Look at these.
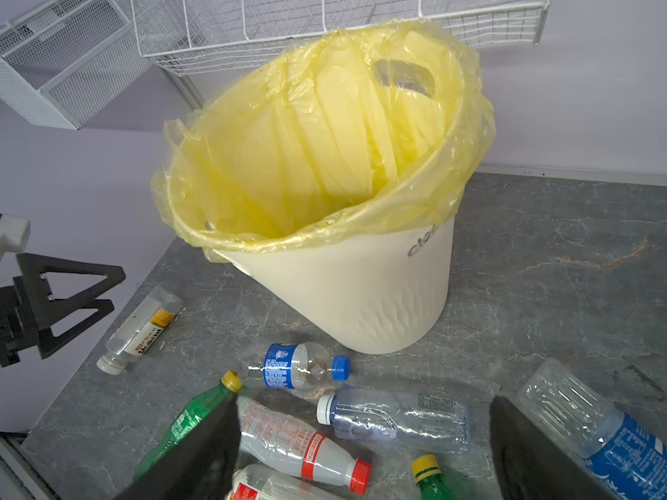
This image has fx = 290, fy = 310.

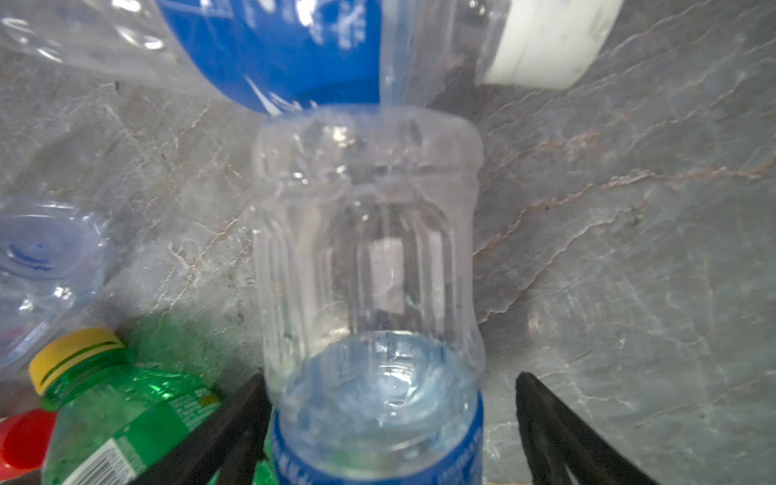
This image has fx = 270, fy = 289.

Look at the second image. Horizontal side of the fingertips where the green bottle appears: left
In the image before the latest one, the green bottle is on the left.
